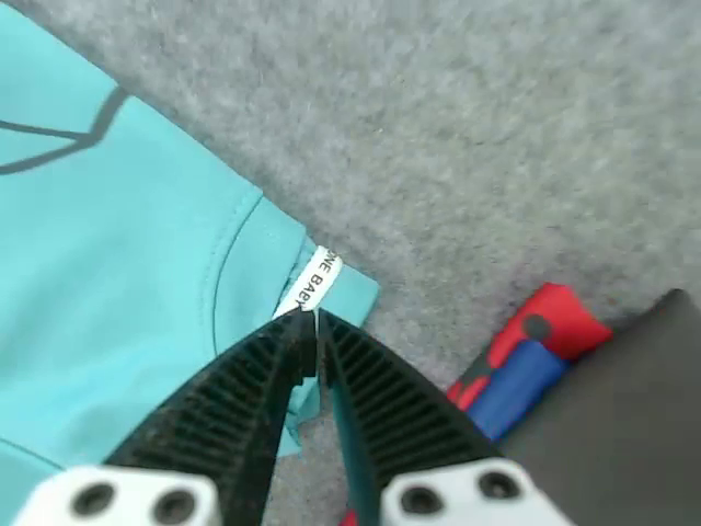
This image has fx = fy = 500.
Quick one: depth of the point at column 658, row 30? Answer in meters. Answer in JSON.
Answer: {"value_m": 0.159}
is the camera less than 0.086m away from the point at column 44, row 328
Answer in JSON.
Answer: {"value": false}
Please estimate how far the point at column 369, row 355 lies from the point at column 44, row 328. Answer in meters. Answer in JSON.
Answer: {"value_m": 0.114}
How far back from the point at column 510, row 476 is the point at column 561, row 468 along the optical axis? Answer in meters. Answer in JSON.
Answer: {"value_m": 0.079}
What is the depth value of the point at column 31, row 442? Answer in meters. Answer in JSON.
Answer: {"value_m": 0.170}
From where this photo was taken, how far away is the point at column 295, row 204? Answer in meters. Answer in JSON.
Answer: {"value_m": 0.167}
